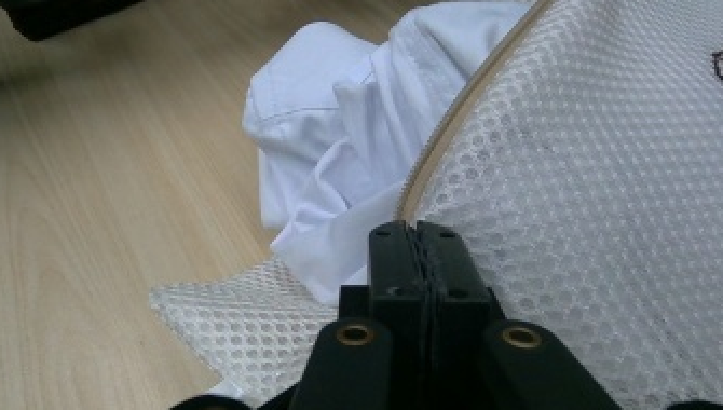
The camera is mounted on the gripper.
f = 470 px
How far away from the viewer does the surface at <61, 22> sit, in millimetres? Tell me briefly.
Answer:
From the viewpoint of this photo, the surface at <61, 22> is 320 mm away.
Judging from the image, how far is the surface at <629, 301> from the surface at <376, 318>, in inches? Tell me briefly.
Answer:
The surface at <376, 318> lies at a distance from the surface at <629, 301> of about 3.5 in.
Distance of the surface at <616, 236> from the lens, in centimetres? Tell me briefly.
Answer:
From where the picture was taken, the surface at <616, 236> is about 13.6 cm away.
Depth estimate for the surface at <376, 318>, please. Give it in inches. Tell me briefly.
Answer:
Seen from the camera, the surface at <376, 318> lies at a depth of 3.0 in.
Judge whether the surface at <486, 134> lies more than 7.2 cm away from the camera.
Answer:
Yes
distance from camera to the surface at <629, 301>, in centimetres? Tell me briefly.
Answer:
From the viewpoint of this photo, the surface at <629, 301> is 12.8 cm away.
